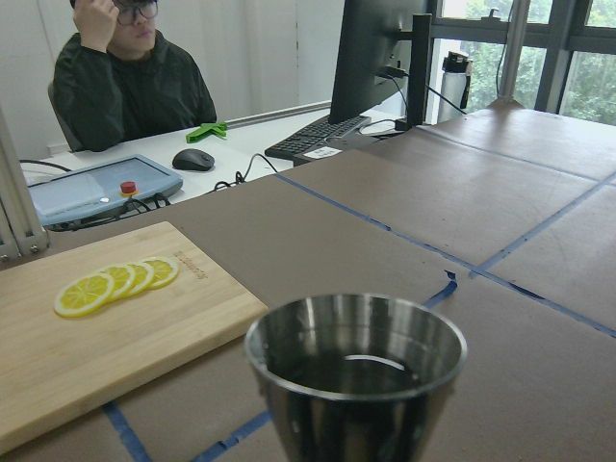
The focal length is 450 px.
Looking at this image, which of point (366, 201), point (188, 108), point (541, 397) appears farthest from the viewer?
point (188, 108)

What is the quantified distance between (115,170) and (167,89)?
0.388 m

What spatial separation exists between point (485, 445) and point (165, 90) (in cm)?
128.6

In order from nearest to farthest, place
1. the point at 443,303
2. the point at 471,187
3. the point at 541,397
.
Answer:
the point at 541,397
the point at 443,303
the point at 471,187

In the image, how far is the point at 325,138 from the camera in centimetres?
123.9

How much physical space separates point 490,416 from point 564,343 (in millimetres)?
136

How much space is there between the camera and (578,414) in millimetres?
362

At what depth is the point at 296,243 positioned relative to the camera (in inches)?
24.61

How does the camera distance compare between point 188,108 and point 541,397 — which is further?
point 188,108

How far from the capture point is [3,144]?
0.465 m

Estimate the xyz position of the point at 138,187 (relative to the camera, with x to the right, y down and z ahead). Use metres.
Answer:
(-0.376, -0.102, 0.987)

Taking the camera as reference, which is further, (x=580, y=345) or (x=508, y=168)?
(x=508, y=168)

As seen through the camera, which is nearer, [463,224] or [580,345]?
[580,345]

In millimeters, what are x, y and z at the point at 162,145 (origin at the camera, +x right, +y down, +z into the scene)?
(-417, -250, 1275)

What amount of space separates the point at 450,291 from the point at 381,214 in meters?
0.219

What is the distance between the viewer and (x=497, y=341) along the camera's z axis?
442 mm

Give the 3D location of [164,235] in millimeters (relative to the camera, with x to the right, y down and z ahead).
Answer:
(-195, 2, 605)

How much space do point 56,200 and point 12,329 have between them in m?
0.574

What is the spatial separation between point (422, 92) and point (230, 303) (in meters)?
0.820

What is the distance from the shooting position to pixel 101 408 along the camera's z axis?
1.183 feet

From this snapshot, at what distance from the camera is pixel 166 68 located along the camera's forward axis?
52.38 inches

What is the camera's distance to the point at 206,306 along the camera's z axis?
458 mm

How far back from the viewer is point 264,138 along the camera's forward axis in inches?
53.87
